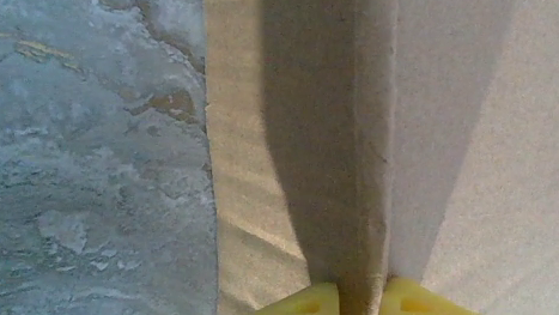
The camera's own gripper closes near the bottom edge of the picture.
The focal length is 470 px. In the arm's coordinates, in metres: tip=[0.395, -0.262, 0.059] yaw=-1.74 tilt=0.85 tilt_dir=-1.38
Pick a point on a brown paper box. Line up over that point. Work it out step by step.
Brown paper box: at (451, 66)
Where the gripper would land: (276, 271)
Error right in the image ≈ 0.038 m
Error up in the image ≈ 0.047 m
Image right, in the arm's axes = (cos(yaw), sin(yaw)) = (cos(-1.74), sin(-1.74)) = (-0.168, -0.986)
Image up, in the arm's axes = (-sin(yaw), cos(yaw)) = (0.986, -0.168)
Move = error right × image right + error up × image up = 0.038 × (-0.168, -0.986) + 0.047 × (0.986, -0.168) = (0.040, -0.045) m
New position = tip + move = (0.395, -0.262) + (0.040, -0.045) = (0.435, -0.307) m
Distance to move = √(0.040² + (-0.045)²) = 0.060 m
Lined up before moving (within 0.02 m)? 0.060 ≥ 0.02, so no
